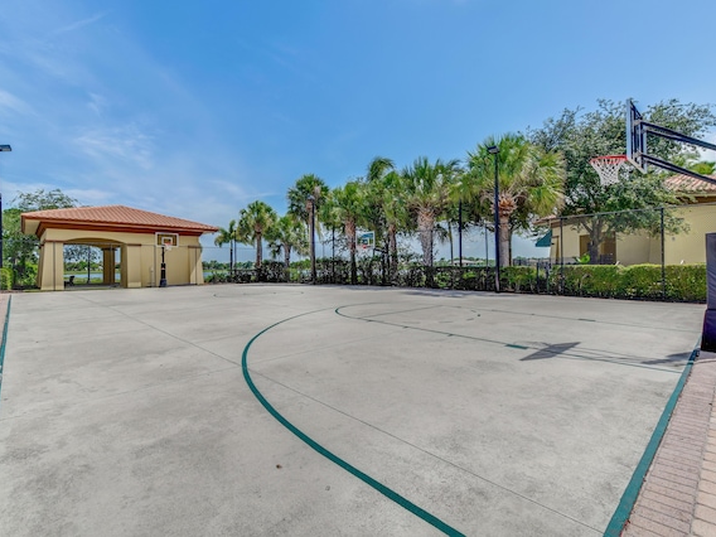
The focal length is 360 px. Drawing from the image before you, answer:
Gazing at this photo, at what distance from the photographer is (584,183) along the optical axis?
15.9 m

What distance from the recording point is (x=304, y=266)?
2549cm

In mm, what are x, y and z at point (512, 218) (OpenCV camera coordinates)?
(7443, -2421, 17817)

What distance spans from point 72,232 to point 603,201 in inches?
1074

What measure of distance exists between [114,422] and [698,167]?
30.8 metres

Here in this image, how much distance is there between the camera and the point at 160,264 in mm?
23145

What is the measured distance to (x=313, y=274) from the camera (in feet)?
76.5

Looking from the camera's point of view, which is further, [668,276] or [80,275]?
[80,275]

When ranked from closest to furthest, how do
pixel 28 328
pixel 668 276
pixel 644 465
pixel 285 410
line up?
pixel 644 465 → pixel 285 410 → pixel 28 328 → pixel 668 276

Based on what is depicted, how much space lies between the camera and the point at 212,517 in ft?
5.86

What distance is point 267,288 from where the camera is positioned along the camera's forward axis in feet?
65.2

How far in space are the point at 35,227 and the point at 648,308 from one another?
29860 millimetres

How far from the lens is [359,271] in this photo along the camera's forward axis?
2227 cm

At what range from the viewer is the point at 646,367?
4.62m

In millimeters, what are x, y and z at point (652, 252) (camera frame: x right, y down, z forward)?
(15023, -810, 19181)

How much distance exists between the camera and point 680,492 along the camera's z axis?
214 cm

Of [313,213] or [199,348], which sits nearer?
[199,348]

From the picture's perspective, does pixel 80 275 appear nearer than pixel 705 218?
No

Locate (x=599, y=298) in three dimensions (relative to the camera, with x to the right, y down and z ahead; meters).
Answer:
(8.50, 1.05, 13.14)

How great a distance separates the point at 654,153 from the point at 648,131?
11.7 m

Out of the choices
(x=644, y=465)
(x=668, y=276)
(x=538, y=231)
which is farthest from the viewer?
(x=538, y=231)

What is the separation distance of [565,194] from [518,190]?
2.32 metres

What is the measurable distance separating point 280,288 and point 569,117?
54.9 ft
